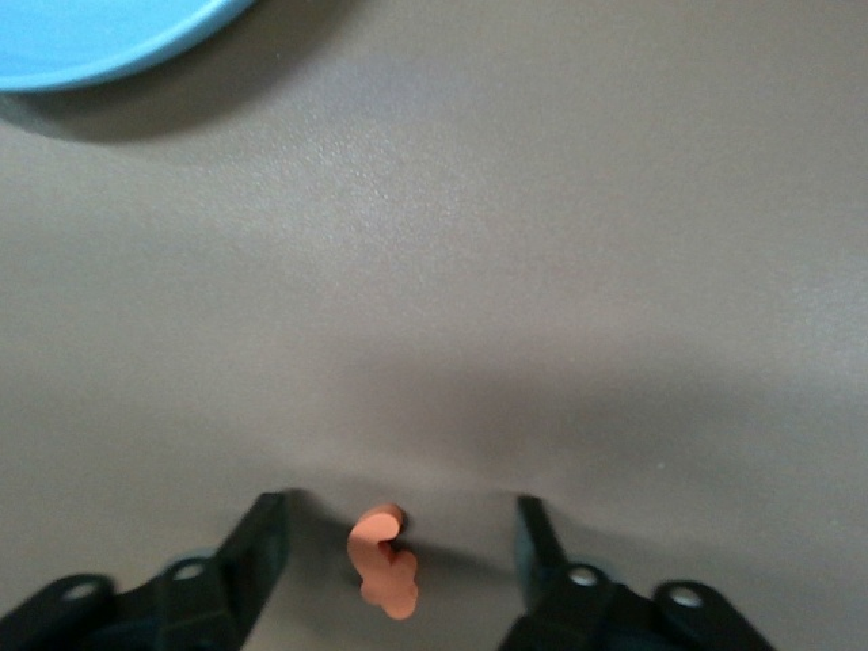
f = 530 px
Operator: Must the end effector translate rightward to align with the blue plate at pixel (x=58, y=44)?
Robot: No
